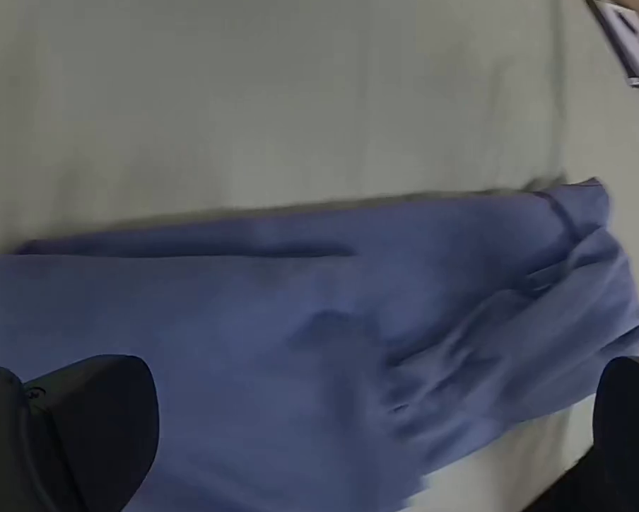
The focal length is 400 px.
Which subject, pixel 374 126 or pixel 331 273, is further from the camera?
pixel 374 126

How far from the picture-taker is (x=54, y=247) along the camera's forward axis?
0.17 m

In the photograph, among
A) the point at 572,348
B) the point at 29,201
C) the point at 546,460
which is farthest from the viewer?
the point at 546,460

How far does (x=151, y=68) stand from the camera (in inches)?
7.89

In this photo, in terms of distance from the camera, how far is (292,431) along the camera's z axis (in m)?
0.20

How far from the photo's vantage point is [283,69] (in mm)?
230

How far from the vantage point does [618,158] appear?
36.8cm

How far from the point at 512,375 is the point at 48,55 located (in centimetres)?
34.5

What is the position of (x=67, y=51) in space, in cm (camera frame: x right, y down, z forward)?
(-15.0, -10.6, 18.3)

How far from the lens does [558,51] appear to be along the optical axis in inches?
13.90

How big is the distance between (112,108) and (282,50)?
112mm

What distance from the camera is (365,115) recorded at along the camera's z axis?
0.25 m

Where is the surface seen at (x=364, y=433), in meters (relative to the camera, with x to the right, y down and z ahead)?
(0.022, 0.101, 0.215)

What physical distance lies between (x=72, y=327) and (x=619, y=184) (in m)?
0.50

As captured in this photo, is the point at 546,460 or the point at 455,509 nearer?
the point at 455,509

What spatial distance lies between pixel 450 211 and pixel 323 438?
0.520ft

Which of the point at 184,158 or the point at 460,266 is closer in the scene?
the point at 184,158

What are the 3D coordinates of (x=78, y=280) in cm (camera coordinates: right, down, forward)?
(-11.4, 1.7, 17.3)

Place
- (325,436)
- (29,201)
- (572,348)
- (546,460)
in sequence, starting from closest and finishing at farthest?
(29,201)
(325,436)
(572,348)
(546,460)

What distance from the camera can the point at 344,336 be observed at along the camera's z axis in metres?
0.22

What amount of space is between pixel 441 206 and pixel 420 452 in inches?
6.15

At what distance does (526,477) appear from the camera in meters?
0.26

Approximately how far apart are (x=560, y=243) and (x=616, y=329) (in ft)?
0.26
